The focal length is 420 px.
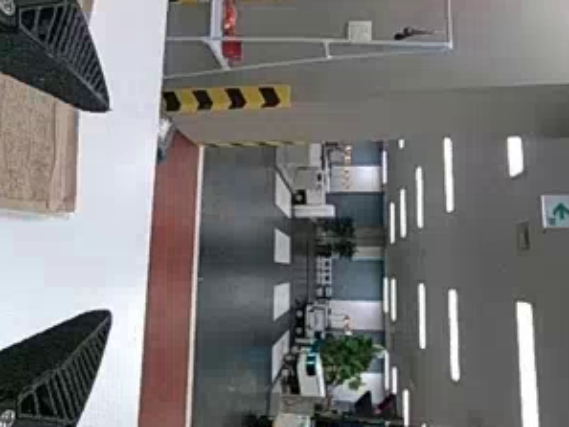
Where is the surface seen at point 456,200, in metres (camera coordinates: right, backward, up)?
(2.482, -6.064, 0.193)

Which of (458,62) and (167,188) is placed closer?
(458,62)

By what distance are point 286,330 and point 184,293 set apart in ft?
17.542

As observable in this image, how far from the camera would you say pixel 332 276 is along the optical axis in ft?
37.232

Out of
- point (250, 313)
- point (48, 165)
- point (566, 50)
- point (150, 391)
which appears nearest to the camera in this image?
point (48, 165)

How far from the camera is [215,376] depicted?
145.60 inches

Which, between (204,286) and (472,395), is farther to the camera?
(472,395)

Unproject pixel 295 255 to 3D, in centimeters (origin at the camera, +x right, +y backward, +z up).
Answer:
(24.8, -941.2, -95.0)

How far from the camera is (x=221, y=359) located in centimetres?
387.4

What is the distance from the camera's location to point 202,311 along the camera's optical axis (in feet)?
11.023

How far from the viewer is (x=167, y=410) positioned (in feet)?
8.824

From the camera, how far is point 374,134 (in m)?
2.763

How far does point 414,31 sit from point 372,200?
9791mm

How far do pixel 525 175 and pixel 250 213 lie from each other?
2888mm

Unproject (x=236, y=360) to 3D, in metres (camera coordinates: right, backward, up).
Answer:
(-0.510, -4.392, -1.560)

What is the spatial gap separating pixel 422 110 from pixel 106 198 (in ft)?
7.157

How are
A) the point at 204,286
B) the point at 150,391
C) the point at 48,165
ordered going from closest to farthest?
the point at 48,165 < the point at 150,391 < the point at 204,286

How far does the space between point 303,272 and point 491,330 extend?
264.66 inches

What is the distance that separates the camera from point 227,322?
407.0 cm

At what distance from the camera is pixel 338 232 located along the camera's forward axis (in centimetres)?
1142.8

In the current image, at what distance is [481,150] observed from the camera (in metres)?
4.971

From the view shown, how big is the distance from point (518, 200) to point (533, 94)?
2065mm

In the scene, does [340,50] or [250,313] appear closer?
[340,50]
